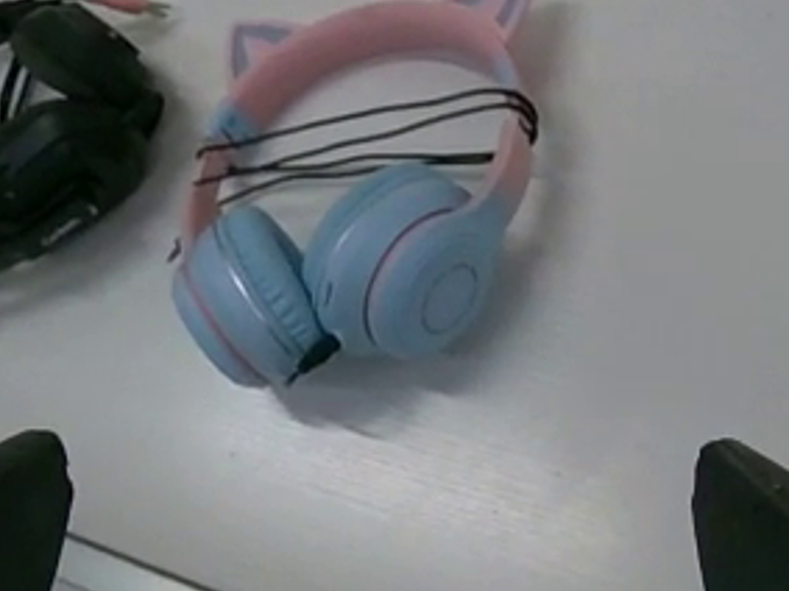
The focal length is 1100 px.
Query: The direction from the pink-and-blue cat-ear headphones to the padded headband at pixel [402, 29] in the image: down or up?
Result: up
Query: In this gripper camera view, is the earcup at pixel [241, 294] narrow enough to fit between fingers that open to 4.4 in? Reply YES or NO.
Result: YES
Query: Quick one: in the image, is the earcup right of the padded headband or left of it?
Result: left
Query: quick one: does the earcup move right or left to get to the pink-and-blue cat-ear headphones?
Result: right
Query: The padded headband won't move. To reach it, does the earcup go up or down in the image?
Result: up
